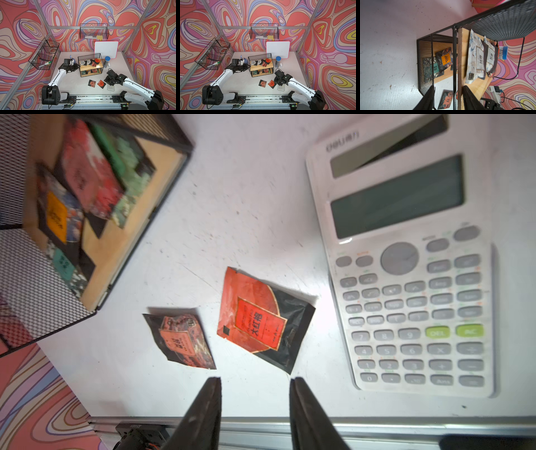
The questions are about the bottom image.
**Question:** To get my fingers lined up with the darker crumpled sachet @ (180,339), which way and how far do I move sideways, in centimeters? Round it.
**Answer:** 10 cm left

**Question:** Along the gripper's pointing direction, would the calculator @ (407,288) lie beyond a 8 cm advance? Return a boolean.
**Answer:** False

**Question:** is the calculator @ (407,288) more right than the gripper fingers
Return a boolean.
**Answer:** True

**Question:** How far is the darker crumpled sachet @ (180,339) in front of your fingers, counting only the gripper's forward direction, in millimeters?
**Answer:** 118 mm

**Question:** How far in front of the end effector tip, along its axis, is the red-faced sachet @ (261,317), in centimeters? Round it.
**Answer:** 8 cm

